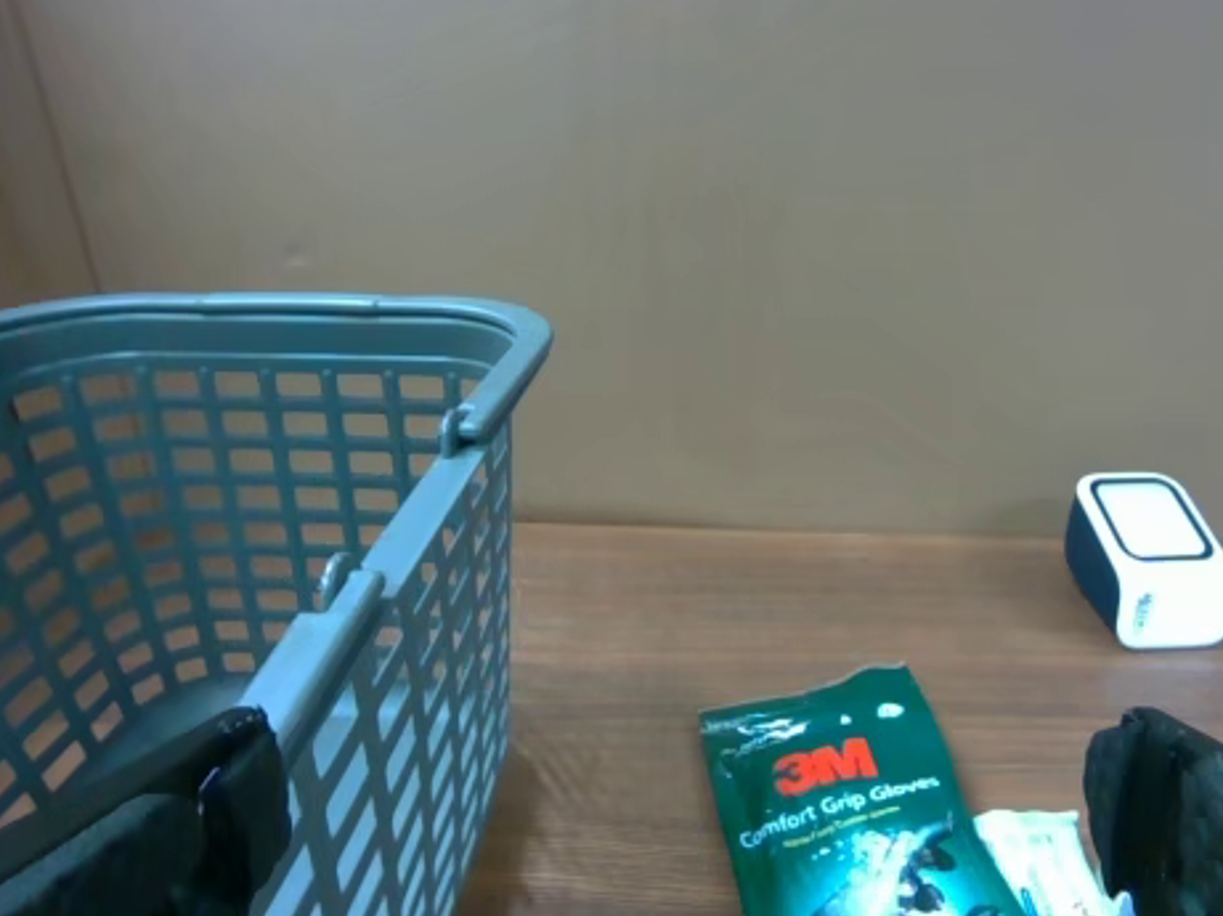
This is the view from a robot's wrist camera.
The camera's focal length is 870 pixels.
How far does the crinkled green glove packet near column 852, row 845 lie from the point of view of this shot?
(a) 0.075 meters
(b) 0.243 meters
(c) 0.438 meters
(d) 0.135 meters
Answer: c
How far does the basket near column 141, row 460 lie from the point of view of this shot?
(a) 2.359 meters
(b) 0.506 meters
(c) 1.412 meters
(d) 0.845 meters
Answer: b
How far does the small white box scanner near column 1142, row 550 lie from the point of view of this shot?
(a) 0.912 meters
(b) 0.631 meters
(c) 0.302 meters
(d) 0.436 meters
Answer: b
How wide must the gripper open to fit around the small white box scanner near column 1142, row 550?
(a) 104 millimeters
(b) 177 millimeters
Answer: a
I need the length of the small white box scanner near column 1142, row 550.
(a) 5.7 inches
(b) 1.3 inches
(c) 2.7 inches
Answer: a
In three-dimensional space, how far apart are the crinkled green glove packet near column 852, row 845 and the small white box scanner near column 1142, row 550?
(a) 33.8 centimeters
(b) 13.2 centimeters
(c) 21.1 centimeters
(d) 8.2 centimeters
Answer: a
